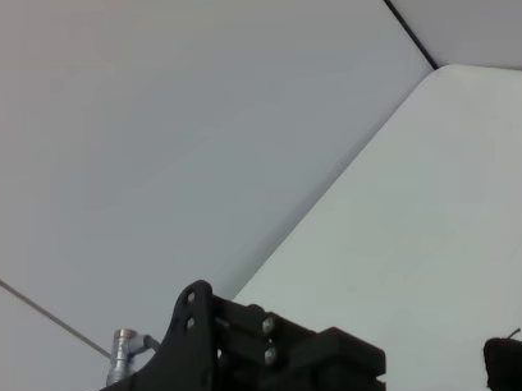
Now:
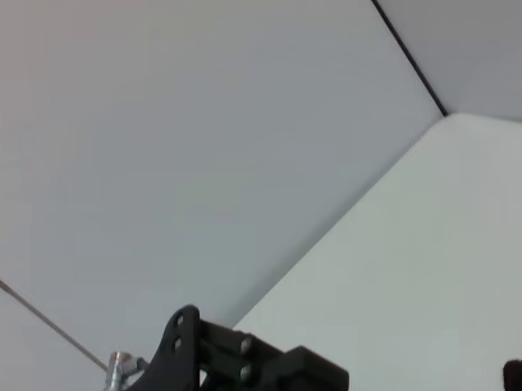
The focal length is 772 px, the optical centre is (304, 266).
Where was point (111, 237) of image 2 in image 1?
[101, 221]
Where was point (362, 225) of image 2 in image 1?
[357, 190]
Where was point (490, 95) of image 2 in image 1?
[479, 43]
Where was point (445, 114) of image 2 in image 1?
[436, 67]
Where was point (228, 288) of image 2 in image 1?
[225, 264]
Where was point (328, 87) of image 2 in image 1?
[311, 49]
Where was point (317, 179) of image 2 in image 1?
[308, 146]
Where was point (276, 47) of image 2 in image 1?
[254, 12]
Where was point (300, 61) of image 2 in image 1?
[279, 25]
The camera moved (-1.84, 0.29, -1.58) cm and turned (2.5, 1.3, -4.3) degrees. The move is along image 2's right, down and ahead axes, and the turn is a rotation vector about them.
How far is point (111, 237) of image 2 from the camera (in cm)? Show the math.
Same point in image 1: (101, 221)
Lens distortion: small
Corrected for the turn = (101, 221) rotated by (-2.5, -1.3, 4.3) degrees = (85, 239)
Parallax in x = 85 - 111 = -26 px
Pixels from centre = 85 - 304 = -219 px
Depth = (focal length * move right - pixels from centre * move ahead) / parallax = (772 * (-1.84) - (-219) * (-1.58)) / (-26) = (-1420.48 - 346.02) / (-26) = -1766.5 / (-26) = 67.9 cm
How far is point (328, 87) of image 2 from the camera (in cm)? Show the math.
Same point in image 1: (311, 49)
Lens distortion: small
Corrected for the turn = (311, 49) rotated by (-2.5, -1.3, 4.3) degrees = (308, 85)
Parallax in x = 308 - 328 = -20 px
Pixels from centre = 308 - 304 = 4 px
Depth = (focal length * move right - pixels from centre * move ahead) / parallax = (772 * (-1.84) - 4 * (-1.58)) / (-20) = (-1420.48 - (-6.32)) / (-20) = -1414.16 / (-20) = 70.7 cm
